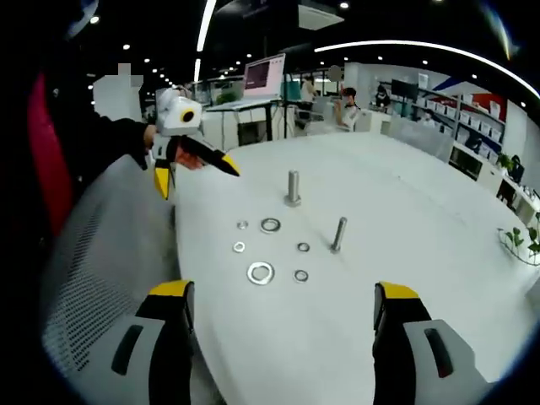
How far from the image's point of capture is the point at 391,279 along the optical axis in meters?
0.194

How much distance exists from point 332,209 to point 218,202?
22.9 centimetres

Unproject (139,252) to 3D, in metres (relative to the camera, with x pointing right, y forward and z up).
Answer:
(-0.199, 0.198, -0.067)

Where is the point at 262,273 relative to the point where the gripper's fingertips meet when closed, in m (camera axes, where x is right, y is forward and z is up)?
(-0.022, 0.096, -0.026)

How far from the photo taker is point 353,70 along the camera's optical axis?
9.805 ft

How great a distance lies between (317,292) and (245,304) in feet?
0.288

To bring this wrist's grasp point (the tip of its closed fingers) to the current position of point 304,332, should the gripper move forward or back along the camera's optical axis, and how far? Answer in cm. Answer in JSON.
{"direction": "forward", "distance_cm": 3.0}

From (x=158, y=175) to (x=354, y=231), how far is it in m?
0.313

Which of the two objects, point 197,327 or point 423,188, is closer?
point 197,327

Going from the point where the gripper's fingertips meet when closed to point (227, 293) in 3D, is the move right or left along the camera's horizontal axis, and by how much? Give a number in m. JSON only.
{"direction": "left", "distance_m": 0.065}

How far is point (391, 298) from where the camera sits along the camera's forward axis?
61mm

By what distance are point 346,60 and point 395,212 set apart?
4.631 metres

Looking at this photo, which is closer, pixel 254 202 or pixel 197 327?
pixel 197 327

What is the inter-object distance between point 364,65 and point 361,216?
14.513 feet

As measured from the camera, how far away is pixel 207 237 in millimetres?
278

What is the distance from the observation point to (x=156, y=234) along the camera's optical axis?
26.0 centimetres

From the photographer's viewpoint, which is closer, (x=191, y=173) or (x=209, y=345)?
(x=209, y=345)

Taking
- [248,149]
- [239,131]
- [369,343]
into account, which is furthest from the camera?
[239,131]

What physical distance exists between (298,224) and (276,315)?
0.527ft

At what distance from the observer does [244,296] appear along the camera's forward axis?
0.639 ft

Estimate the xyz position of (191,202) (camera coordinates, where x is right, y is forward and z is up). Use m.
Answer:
(-0.187, 0.365, 0.008)

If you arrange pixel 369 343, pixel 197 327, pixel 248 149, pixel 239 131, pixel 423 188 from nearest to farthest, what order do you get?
pixel 369 343
pixel 197 327
pixel 423 188
pixel 248 149
pixel 239 131

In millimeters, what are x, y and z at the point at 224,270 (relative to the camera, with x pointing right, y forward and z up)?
(-72, 226, -87)

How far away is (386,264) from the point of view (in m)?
0.216

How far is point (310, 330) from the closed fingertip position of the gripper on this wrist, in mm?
84

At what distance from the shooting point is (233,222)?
0.308 metres

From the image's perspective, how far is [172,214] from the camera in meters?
0.346
